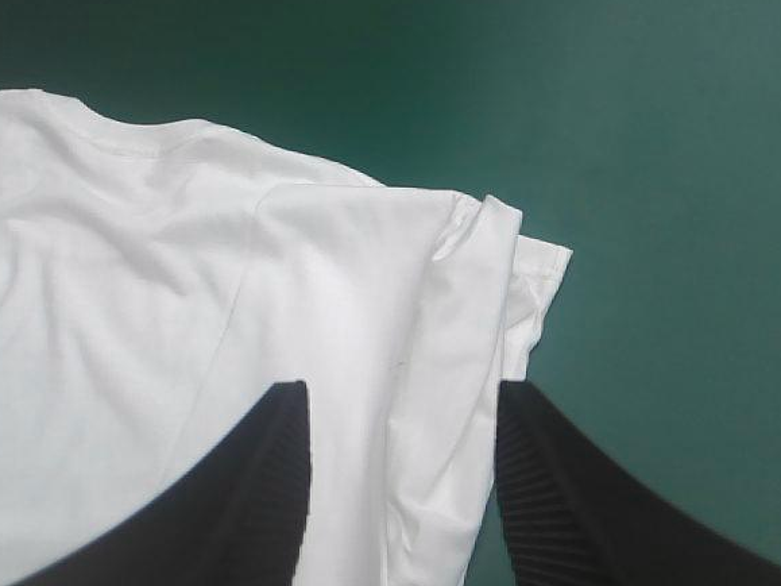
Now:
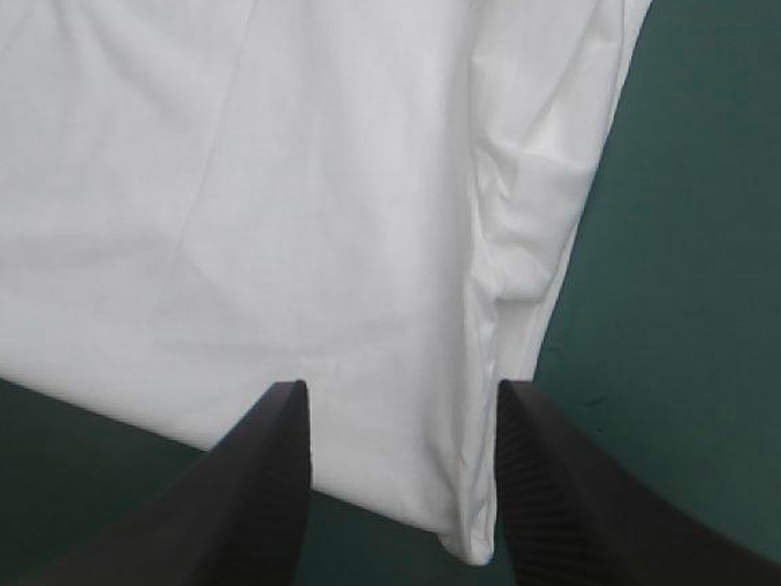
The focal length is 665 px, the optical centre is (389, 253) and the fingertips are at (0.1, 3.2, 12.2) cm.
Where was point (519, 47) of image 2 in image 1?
[424, 420]
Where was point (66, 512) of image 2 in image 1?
out of view
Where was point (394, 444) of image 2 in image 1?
out of view
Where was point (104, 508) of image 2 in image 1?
out of view
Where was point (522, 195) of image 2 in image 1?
[421, 548]
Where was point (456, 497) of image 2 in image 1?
out of view
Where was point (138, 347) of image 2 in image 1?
out of view
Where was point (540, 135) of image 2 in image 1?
[437, 494]
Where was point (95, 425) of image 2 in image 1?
out of view
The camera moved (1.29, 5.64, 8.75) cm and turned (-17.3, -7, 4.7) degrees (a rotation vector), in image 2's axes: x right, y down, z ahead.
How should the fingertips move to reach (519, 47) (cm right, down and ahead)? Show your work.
Same point in image 1: (424, 420)
Lens distortion: small
With the camera's turn undone = (424, 420) rotated by (17.3, 7, -4.7) degrees = (510, 210)
Shift in y = 210 - 47 = 163 px
Pixels from centre = 210 - 253 = -43 px
Depth = (focal length · move down - pixels from centre · move ahead) / shift = (665 · 5.64 - (-43) · 8.75) / 163 = (3750.6 - (-376.25)) / 163 = 4126.85 / 163 = 25.3 cm
Right of the camera = (x - centre x) · depth / focal length = (519 - 389) · 25.3 / 665 = 4.9 cm
Down from the camera = (y - centre y) · depth / focal length = (47 - 253) · 25.3 / 665 = -7.8 cm
Offset = (right, down, depth) - fingertips = (4.9, -7.8, 25.3) - (0.1, 3.2, 12.2) = (4.8, -11.0, 13.1) cm
Between the fingers? no
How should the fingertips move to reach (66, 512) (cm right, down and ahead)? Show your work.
Same point in image 1: out of view, so can't triangulate
Estimated depth ≈ 28.0 cm
Right of the camera ≈ -13.4 cm
Down from the camera ≈ 10.8 cm
Offset = (right, down, depth) - fingertips = (-13.4, 10.8, 28.0) - (0.1, 3.2, 12.2) = (-13.5, 7.6, 15.8) cm
Between the fingers? no
